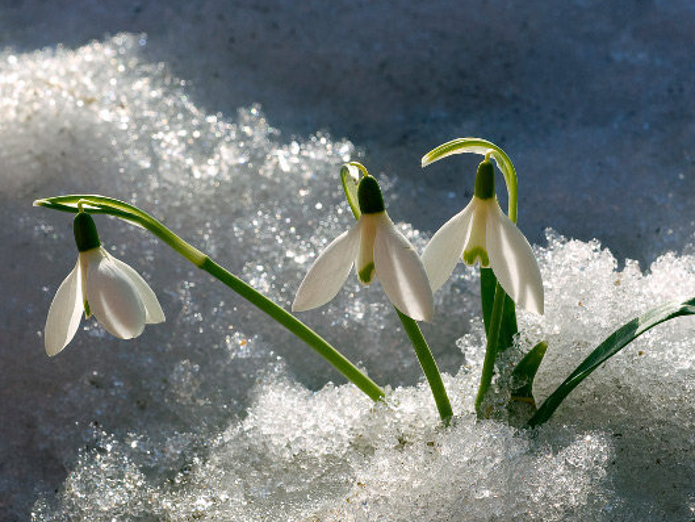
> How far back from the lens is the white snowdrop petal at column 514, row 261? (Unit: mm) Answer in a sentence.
Measured from the camera, the white snowdrop petal at column 514, row 261 is 247 mm away.
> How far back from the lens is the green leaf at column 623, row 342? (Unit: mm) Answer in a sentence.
Measured from the camera, the green leaf at column 623, row 342 is 268 mm away.
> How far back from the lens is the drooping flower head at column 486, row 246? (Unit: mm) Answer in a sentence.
Measured from the camera, the drooping flower head at column 486, row 246 is 250 mm away.
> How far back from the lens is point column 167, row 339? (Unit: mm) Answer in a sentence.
Measured from the camera, point column 167, row 339 is 351 mm away.
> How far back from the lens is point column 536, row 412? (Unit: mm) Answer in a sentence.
Measured from the camera, point column 536, row 412 is 285 mm away.
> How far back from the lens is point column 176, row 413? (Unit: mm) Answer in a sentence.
Measured from the camera, point column 176, row 413 is 338 mm away.
